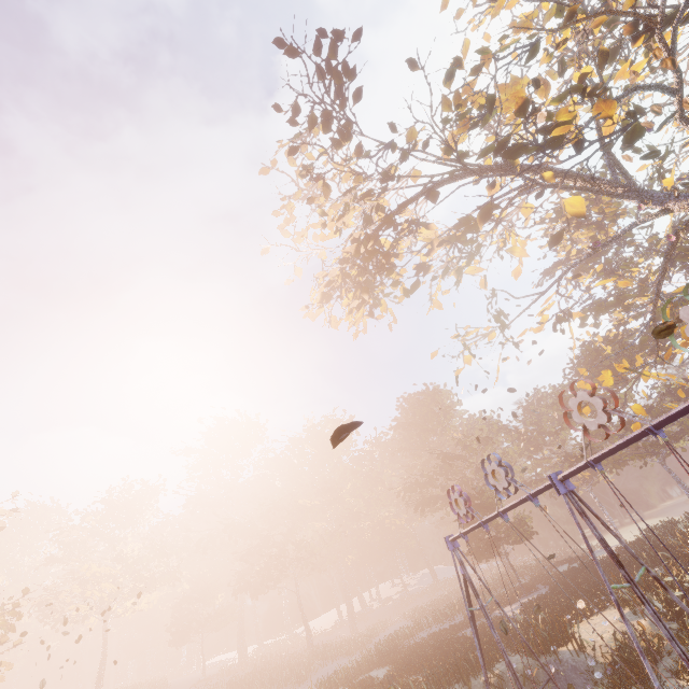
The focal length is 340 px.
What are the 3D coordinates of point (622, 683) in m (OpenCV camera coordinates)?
(9.39, 11.43, 11.62)

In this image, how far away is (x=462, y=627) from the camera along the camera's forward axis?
27.4 m

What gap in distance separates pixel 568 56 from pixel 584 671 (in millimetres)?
26183

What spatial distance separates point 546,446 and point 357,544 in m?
47.8

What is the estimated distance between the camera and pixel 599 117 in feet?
36.3

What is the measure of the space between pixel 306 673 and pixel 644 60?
5522 cm

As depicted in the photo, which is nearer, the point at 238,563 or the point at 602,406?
the point at 602,406

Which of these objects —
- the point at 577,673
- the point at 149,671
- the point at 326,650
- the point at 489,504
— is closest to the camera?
the point at 577,673

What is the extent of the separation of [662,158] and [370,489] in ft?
176

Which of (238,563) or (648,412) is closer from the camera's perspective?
(648,412)

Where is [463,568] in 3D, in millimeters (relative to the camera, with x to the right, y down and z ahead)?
(3939, 7432, 11406)

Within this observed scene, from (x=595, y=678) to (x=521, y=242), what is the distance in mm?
23143

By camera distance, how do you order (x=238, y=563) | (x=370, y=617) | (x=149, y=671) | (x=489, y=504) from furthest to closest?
(x=149, y=671) → (x=370, y=617) → (x=238, y=563) → (x=489, y=504)

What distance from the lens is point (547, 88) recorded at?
15.1m

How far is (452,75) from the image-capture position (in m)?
10.9

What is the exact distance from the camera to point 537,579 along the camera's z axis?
33.9 metres

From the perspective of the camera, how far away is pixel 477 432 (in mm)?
54438

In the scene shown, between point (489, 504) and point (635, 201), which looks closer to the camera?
point (635, 201)

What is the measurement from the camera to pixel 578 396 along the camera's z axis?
667 centimetres

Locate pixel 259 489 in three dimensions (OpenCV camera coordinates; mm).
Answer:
(-15593, 26716, 63562)

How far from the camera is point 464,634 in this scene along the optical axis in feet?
85.0

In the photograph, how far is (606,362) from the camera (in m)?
38.1

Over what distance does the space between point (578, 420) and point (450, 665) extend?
1902 cm
